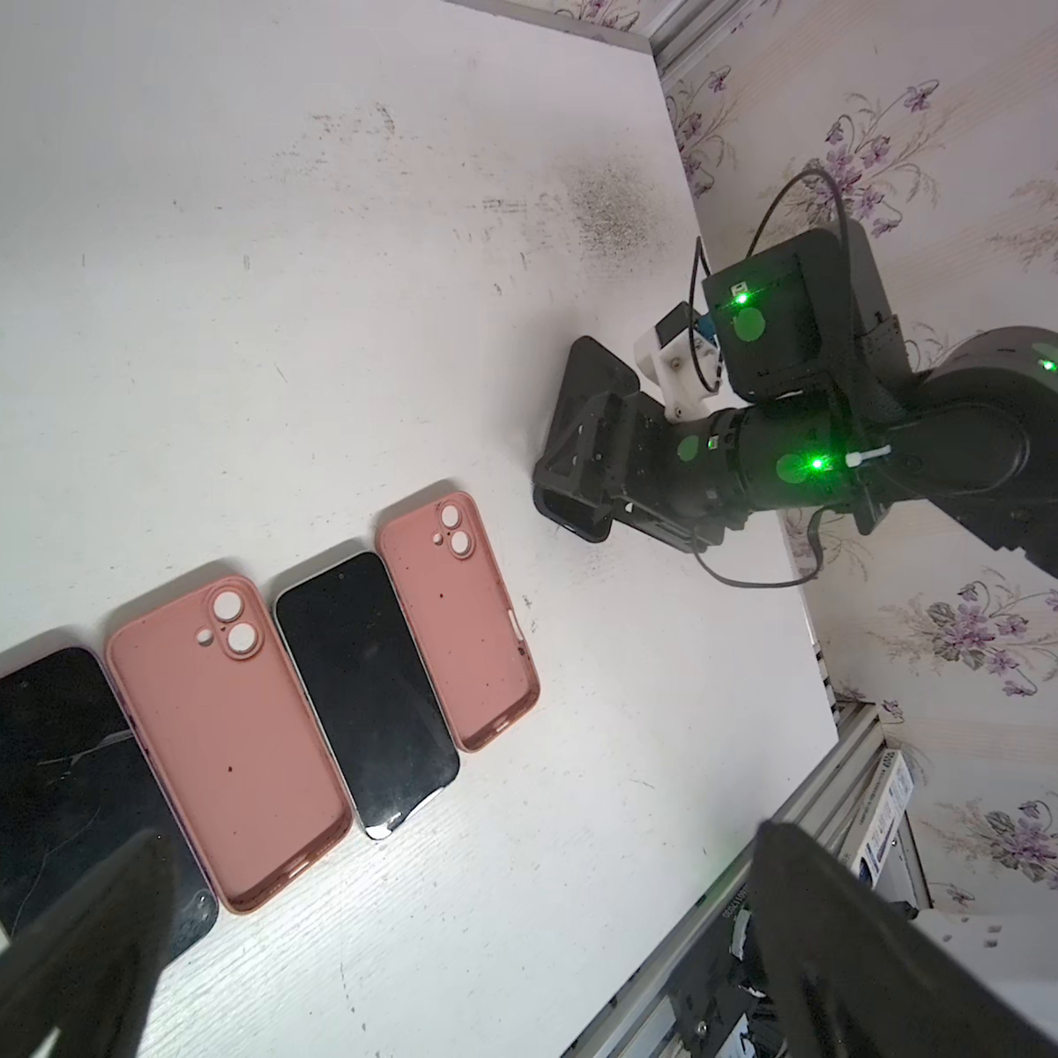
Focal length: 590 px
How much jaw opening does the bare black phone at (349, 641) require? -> approx. 68 mm
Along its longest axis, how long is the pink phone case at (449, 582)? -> approx. 151 mm
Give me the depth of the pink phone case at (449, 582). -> approx. 394 mm
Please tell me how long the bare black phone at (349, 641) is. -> approx. 144 mm
